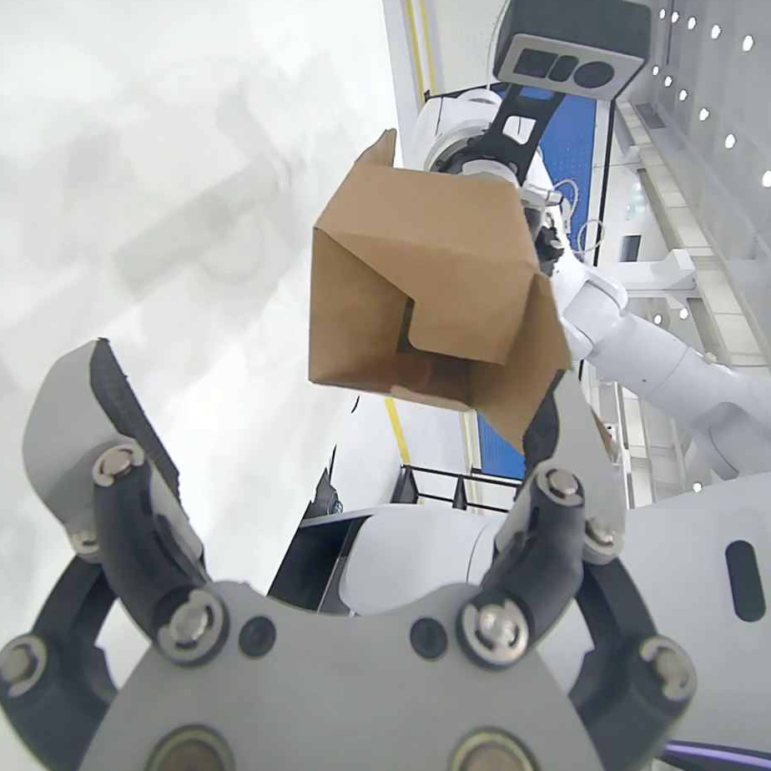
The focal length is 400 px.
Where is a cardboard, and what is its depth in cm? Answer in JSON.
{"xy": [432, 298], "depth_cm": 15.1}
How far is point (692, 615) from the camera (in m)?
0.317
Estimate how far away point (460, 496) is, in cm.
240.3
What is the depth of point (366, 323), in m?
0.170
